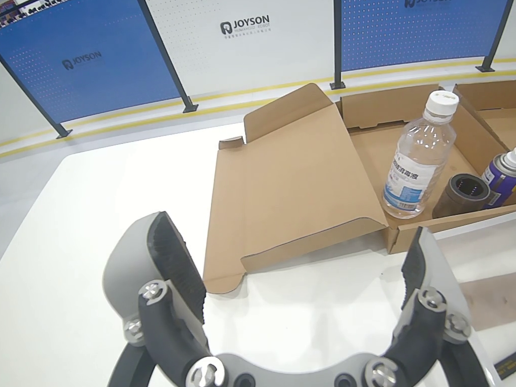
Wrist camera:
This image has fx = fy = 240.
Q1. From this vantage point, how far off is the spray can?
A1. About 28.8cm.

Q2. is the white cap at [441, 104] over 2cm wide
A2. yep

